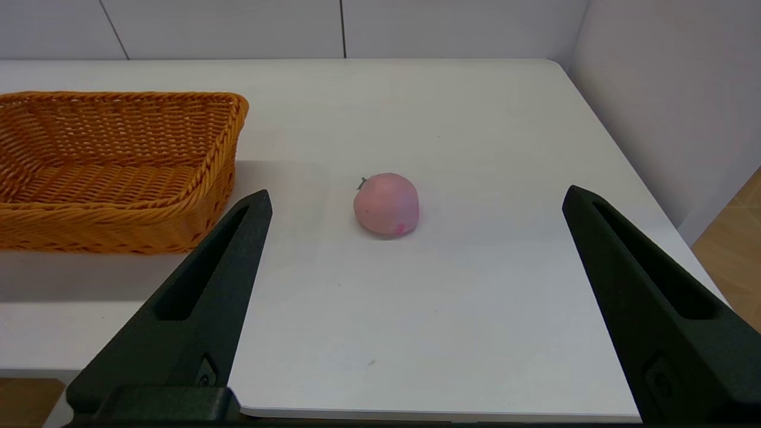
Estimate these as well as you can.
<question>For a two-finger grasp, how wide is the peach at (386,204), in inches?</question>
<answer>I'd say 2.3 inches.</answer>
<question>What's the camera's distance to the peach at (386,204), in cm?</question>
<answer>It's 32.9 centimeters away.</answer>
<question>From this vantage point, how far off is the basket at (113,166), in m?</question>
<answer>Around 0.431 meters.</answer>
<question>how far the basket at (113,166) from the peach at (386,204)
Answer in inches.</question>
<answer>That's roughly 12.9 inches.</answer>
